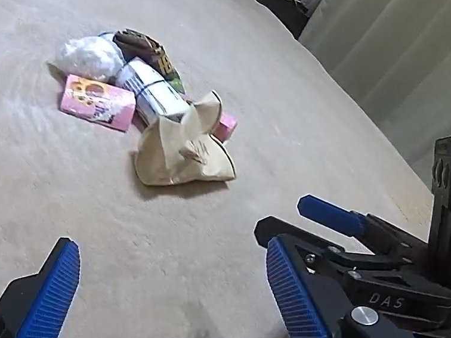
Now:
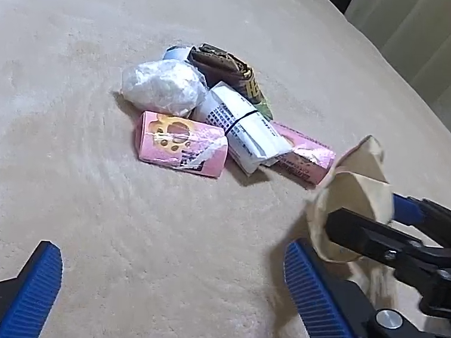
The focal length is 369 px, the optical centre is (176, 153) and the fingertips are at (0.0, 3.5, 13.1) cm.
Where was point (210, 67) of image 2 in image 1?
[129, 46]
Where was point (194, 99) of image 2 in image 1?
[110, 67]
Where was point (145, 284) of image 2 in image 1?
[49, 193]
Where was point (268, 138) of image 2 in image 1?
[171, 100]
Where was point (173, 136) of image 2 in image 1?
[89, 93]
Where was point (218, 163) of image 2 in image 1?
[125, 118]
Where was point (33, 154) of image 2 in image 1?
out of view
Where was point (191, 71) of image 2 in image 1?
[111, 46]
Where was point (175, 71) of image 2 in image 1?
[96, 44]
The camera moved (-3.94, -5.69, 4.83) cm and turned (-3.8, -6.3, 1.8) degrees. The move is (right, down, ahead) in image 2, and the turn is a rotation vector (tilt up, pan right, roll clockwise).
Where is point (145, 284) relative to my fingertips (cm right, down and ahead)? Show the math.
Match in image 1: (49, 193)
Lens distortion: small
Without the rotation = (49, 193) rotated by (3.8, 6.3, -1.8) degrees = (94, 171)
Parallax in y = 171 − 284 = -113 px
Pixels from centre = 171 − 153 = 18 px
Depth = (focal length × move down − pixels from centre × move ahead) / parallax = (369 × (-5.69) − 18 × 4.83) / (-113) = (-2099.61 − 86.94) / (-113) = -2186.55 / (-113) = 19.4 cm
Right of the camera ≈ -1.7 cm
Down from the camera ≈ 7.2 cm
From the fingertips = (right, down, depth) − fingertips = (-1.7, 7.2, 19.4) − (0.0, 3.5, 13.1) = (-1.7, 3.7, 6.3) cm
Between the fingers? no
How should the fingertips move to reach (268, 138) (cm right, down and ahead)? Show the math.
Match in image 1: (171, 100)
Lens distortion: small
Without the rotation = (171, 100) rotated by (3.8, 6.3, -1.8) degrees = (210, 74)
Parallax in y = 74 − 138 = -64 px
Pixels from centre = 74 − 153 = -79 px
Depth = (focal length × move down − pixels from centre × move ahead) / parallax = (369 × (-5.69) − (-79) × 4.83) / (-64) = (-2099.61 − (-381.57)) / (-64) = -1718.04 / (-64) = 26.8 cm
Right of the camera ≈ 6.9 cm
Down from the camera ≈ -1.1 cm
From the fingertips = (right, down, depth) − fingertips = (6.9, -1.1, 26.8) − (0.0, 3.5, 13.1) = (6.9, -4.6, 13.7) cm
Between the fingers? no
